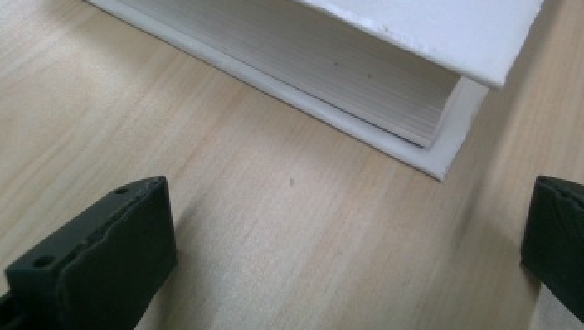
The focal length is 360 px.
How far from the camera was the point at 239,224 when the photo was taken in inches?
4.06

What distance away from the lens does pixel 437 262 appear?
0.096 m

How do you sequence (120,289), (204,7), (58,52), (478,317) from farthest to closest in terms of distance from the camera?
(58,52)
(204,7)
(478,317)
(120,289)

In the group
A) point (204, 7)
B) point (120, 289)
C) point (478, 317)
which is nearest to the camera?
point (120, 289)

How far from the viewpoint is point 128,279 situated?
6.9cm

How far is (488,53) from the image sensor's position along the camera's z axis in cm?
7.5

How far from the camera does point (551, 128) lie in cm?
11.3

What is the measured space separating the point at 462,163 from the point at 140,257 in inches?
3.64

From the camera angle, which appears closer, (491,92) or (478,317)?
(478,317)

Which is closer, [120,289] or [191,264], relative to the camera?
[120,289]

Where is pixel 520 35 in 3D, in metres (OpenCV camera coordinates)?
(0.051, -0.029, 0.077)

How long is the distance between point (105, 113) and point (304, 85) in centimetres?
6.7

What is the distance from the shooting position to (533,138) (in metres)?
0.112

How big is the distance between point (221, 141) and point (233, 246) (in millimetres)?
34

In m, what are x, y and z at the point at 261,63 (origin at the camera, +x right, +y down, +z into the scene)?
(-0.010, -0.034, 0.123)

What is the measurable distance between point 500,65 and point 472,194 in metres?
0.044

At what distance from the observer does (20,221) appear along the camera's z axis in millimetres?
106

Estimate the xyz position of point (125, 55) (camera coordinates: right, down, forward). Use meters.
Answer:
(-0.060, -0.040, 0.134)

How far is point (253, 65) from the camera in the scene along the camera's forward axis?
0.415 ft

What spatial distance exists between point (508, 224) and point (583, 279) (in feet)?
0.111

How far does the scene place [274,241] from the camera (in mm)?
101

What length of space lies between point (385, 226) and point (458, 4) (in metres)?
0.060

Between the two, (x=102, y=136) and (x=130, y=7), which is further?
(x=130, y=7)
